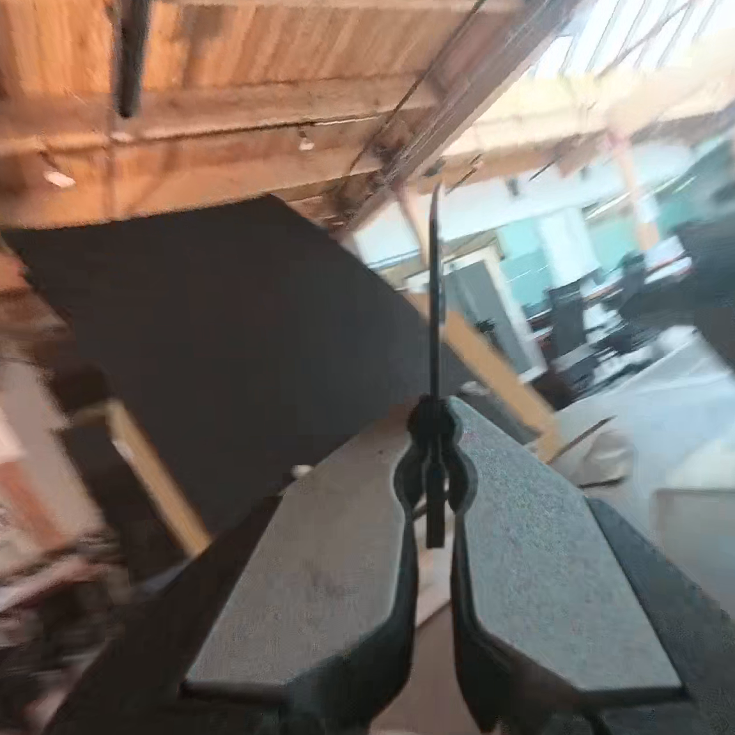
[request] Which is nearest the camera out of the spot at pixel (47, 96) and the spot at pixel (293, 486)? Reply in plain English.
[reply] The spot at pixel (293, 486) is closest.
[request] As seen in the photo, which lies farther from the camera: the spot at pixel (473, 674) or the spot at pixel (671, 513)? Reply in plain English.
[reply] It's the spot at pixel (671, 513).
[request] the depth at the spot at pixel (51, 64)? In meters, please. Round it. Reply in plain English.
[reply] Estimated at 3.83m.
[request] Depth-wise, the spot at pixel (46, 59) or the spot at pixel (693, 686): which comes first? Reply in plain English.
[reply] I'd say the spot at pixel (693, 686).
